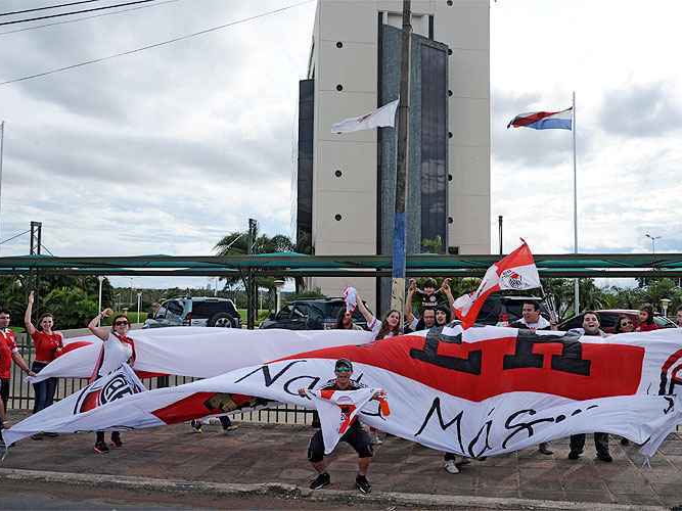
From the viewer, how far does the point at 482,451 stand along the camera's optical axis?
6.75 meters

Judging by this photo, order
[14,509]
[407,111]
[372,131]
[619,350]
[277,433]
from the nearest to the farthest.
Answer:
[14,509] → [619,350] → [277,433] → [407,111] → [372,131]

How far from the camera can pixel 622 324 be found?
8116 mm

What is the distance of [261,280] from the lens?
1584 inches

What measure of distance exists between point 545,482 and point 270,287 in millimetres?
35637

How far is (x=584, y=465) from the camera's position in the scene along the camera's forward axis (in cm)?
725

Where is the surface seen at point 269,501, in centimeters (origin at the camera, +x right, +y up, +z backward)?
(-70, -242, -613)

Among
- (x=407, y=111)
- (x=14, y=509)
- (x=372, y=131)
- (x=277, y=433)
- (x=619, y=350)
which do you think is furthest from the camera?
(x=372, y=131)

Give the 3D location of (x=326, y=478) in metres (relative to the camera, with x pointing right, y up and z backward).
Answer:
(-0.15, -2.32, -6.47)

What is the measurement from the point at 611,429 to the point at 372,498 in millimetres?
2627

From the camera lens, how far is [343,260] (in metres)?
12.7

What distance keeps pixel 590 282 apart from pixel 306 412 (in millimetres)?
33391

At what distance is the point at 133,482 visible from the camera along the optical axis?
21.6 ft

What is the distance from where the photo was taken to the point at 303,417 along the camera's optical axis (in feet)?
35.3

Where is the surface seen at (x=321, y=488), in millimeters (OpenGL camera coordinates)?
(-199, -2382, -6381)

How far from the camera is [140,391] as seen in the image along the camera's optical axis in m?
7.81

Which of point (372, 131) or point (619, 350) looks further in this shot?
point (372, 131)

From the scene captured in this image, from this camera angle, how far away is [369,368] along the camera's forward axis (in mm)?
7310

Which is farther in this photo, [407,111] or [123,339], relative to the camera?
[407,111]

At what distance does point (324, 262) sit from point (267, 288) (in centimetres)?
3193

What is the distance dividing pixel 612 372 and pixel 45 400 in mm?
7600

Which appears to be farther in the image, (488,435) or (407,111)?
(407,111)

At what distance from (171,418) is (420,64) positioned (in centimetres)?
3769
